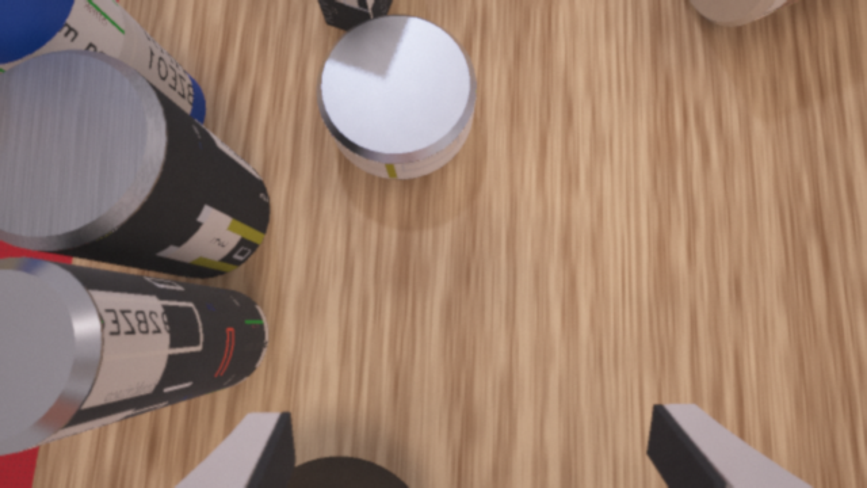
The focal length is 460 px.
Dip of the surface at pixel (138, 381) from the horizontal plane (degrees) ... 90 deg
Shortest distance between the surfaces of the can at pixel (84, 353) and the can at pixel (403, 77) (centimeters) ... 9.3 centimetres
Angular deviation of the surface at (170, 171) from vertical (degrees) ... 0 deg
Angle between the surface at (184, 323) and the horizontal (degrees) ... 90 deg
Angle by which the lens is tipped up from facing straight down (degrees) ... 10 deg
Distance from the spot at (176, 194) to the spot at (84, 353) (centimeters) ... 6.9 centimetres
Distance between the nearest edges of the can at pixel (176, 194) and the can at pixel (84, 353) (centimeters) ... 0.7 centimetres
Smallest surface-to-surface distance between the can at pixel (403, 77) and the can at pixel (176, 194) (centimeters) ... 4.7 centimetres
